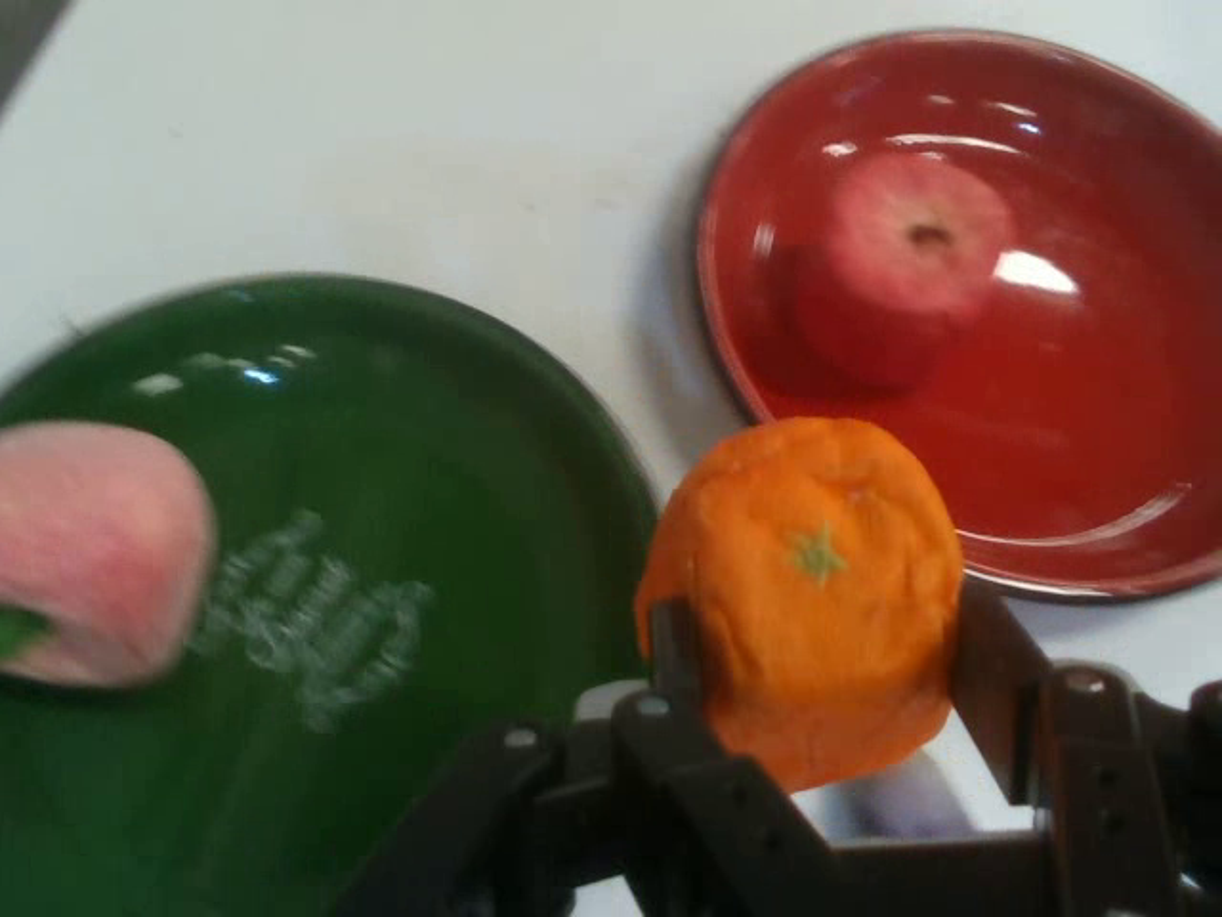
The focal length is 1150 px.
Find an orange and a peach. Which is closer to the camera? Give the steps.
Orange: at (812, 583), depth ~ 17.4 cm
Peach: at (94, 554), depth ~ 29.7 cm
Comparison: 17.4 < 29.7
Closer: orange
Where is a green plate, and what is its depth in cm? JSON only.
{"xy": [457, 478], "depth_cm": 37.6}
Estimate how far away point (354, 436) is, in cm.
37.7
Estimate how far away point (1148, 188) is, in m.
0.458
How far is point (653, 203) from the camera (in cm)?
44.3
